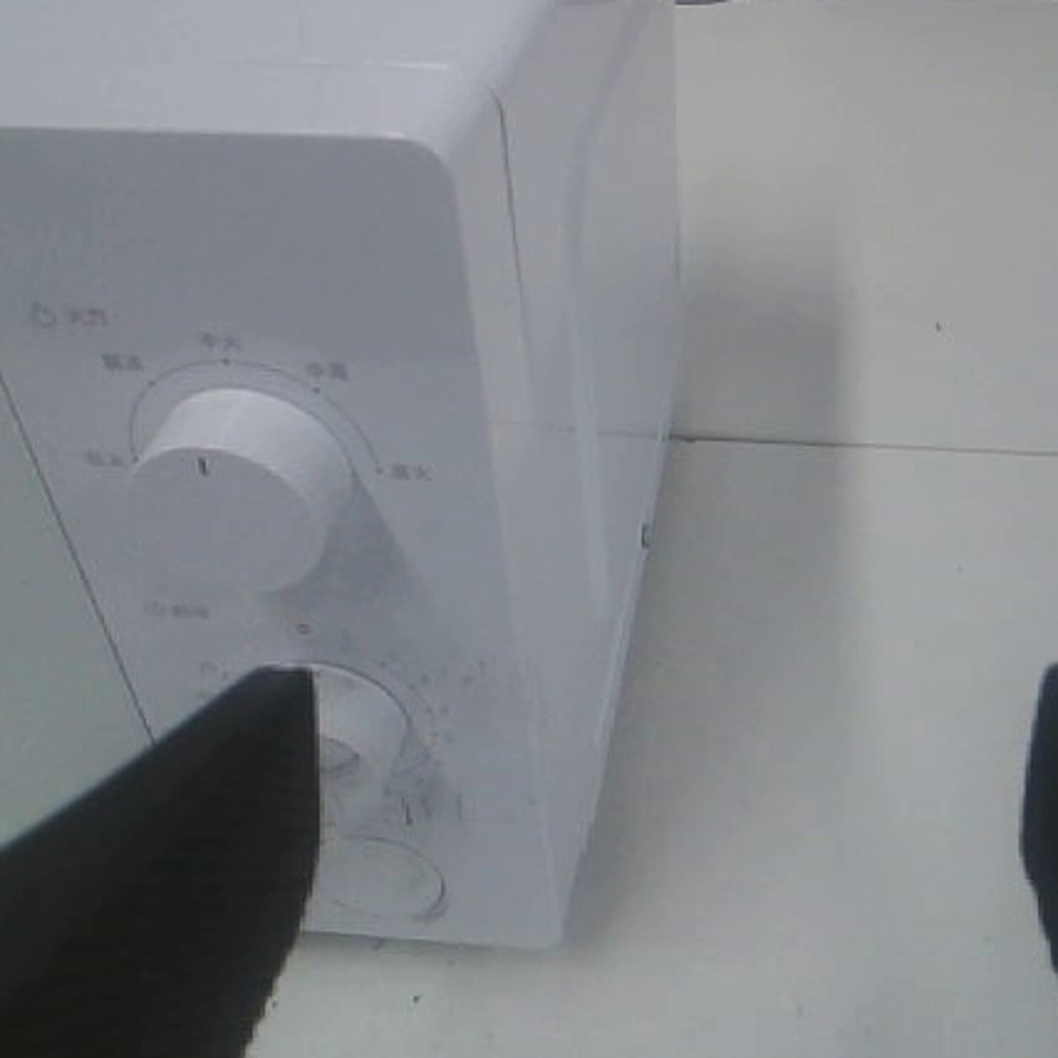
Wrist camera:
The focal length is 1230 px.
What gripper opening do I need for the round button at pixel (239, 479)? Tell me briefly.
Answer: The round button at pixel (239, 479) is roughly 3.4 centimetres across.
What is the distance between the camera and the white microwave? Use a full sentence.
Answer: As far as I can tell, the white microwave is 20.3 centimetres from the camera.
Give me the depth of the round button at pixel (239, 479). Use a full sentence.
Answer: The camera sees the round button at pixel (239, 479) at a depth of 22.0 centimetres.
